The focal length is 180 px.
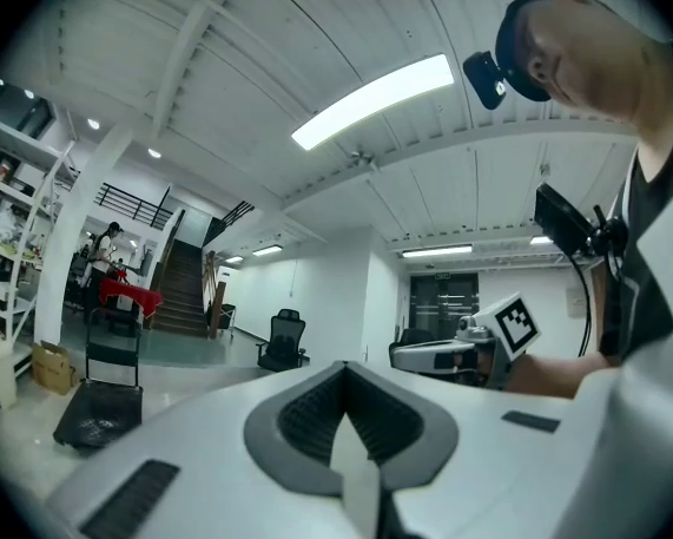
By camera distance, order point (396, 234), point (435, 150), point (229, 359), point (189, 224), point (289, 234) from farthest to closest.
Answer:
point (189, 224) → point (289, 234) → point (396, 234) → point (229, 359) → point (435, 150)

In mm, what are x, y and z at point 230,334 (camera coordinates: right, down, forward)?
(-2627, 1578, 3898)

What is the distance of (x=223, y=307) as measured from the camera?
3.895 metres

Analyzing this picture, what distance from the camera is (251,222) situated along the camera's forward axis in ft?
11.162

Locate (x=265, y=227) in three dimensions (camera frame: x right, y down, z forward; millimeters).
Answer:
(-1384, -833, 3332)

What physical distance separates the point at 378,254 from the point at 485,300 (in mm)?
3054

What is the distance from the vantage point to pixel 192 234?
7052mm

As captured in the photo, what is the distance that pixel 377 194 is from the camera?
2304mm

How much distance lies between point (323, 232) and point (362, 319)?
1.828 metres

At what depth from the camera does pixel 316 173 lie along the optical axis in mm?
2114

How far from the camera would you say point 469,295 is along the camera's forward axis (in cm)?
387.8

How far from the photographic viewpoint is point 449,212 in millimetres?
2345

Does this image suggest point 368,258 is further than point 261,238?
No

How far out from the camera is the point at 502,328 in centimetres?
15.1

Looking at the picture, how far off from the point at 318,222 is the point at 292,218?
0.553 metres

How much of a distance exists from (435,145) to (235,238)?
4384 mm

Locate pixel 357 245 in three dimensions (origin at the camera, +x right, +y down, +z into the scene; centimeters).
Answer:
(38.2, -43.1, 319.0)

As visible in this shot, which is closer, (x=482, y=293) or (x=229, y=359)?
(x=229, y=359)

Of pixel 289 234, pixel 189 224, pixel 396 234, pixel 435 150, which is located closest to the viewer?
pixel 435 150

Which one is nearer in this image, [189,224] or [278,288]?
[278,288]

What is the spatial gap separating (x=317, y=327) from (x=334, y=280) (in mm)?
930

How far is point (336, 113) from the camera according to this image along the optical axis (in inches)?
39.21

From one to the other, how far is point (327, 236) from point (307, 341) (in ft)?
6.933
